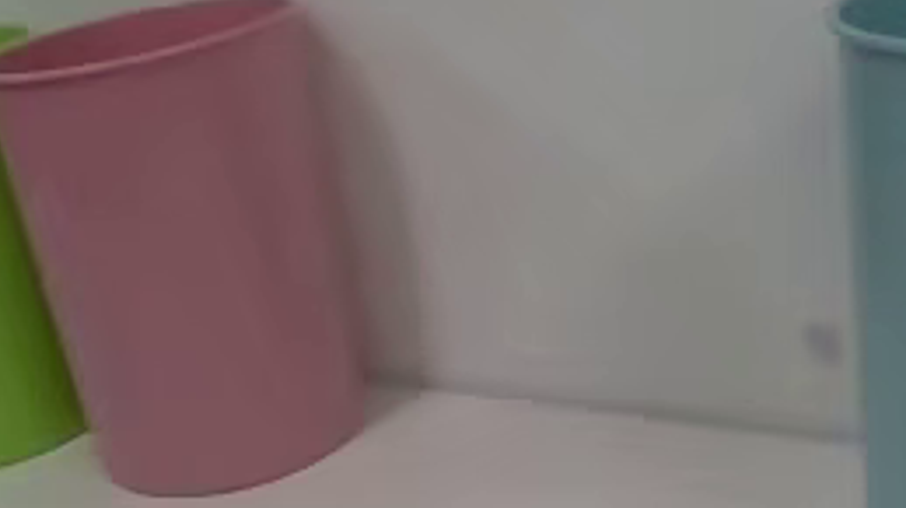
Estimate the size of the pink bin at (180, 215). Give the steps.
True size ≈ 24.8 cm
Edges: (133, 12), (250, 485)
Apparent size = √((250 - 133)² + (485 - 12)²) = 487 px
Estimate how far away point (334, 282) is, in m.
0.67
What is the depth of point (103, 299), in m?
0.62
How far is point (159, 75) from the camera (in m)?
0.57
